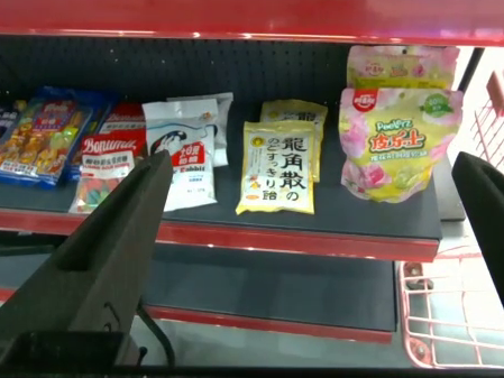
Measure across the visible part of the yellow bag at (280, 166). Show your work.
Physical span ≈ 12.2 cm
Endpoints: (242, 166), (311, 167)
Apparent span = √((311 - 242)² + (167 - 166)²) = 69 px
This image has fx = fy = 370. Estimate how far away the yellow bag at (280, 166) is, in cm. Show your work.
Distance from the camera = focal length × physical span / apparent span = 370 × 12.2 / 69 = 65.4 cm
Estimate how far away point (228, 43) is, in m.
0.673
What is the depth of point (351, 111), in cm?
53.3
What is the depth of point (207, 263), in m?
1.007
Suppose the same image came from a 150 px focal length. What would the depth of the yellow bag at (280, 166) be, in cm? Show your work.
Distance from the camera = focal length × physical span / apparent span = 150 × 12.2 / 69 = 26.5 cm
